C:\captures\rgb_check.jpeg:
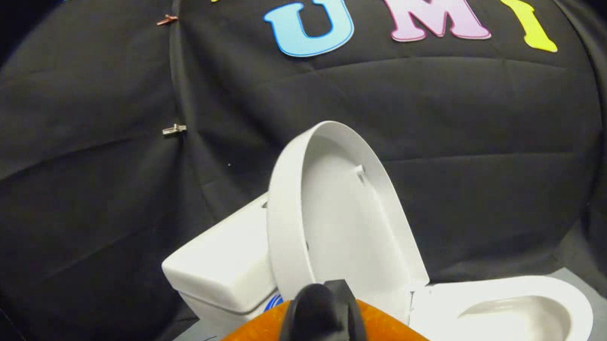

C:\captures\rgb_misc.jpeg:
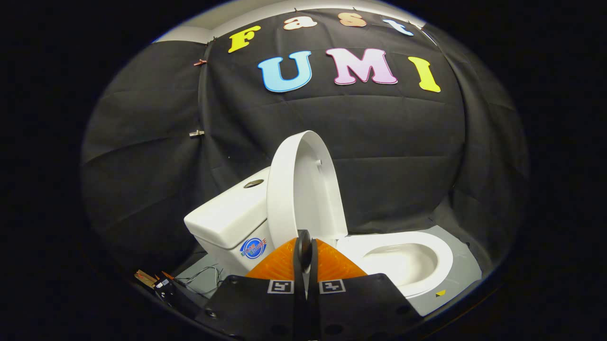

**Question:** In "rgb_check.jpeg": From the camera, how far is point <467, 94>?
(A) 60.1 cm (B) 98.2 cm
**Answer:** A

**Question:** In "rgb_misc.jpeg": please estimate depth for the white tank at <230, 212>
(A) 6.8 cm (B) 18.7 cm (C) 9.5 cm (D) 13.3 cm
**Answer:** B

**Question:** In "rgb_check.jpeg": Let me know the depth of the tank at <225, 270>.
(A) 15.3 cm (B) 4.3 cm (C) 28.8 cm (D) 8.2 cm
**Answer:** A

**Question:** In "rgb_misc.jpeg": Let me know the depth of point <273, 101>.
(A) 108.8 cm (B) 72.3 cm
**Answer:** B

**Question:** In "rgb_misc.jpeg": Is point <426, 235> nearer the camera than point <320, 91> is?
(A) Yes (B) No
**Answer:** A

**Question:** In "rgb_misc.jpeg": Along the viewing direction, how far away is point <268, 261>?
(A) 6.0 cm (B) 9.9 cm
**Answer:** B

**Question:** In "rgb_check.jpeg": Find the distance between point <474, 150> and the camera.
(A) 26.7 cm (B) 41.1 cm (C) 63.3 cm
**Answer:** C

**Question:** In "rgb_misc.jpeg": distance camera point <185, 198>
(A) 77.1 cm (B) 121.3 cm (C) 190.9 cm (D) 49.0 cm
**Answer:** A

